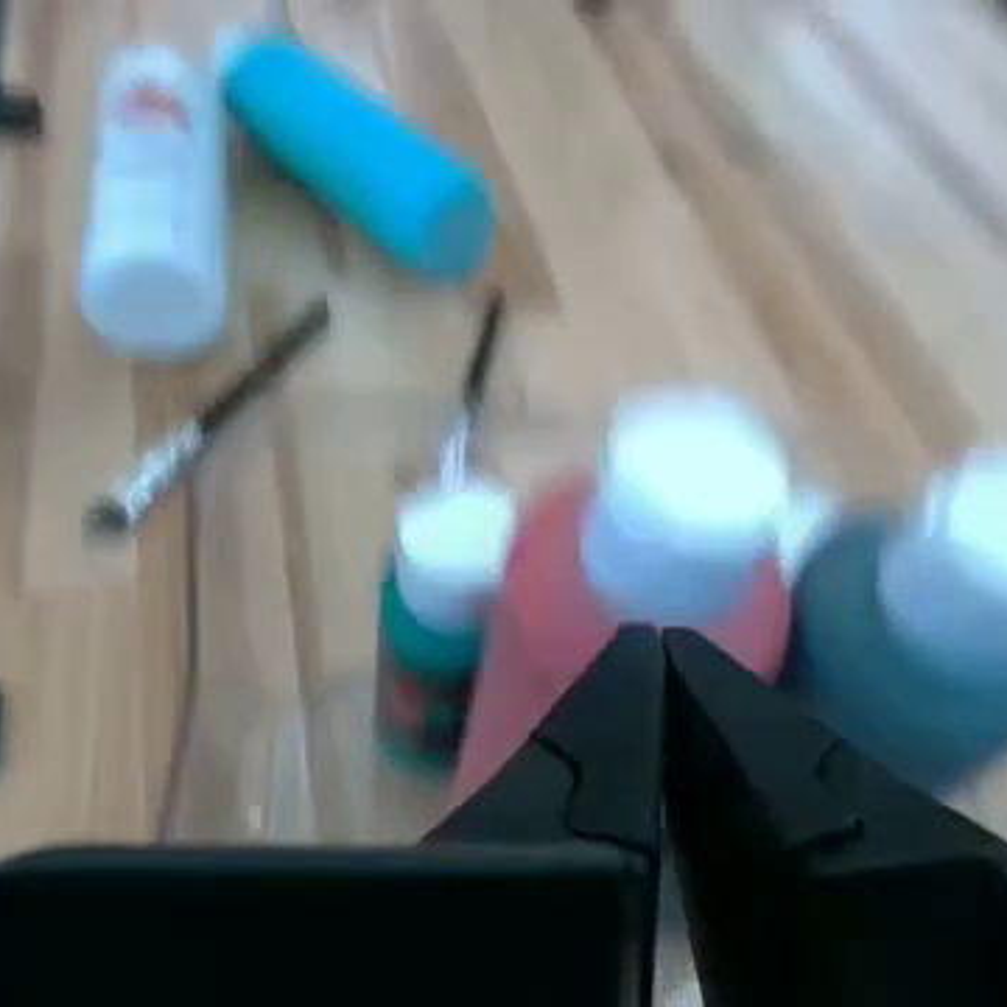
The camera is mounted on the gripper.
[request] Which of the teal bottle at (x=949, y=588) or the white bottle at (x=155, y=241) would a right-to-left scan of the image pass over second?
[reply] the white bottle
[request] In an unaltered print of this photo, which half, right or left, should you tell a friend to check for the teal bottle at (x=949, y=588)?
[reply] right
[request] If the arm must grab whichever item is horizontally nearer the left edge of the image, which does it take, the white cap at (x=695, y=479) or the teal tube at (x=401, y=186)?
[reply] the teal tube
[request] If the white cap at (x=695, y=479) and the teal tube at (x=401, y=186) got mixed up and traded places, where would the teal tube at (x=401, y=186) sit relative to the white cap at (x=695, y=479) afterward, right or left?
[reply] right
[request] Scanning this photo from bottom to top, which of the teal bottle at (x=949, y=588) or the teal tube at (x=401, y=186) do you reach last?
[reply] the teal tube
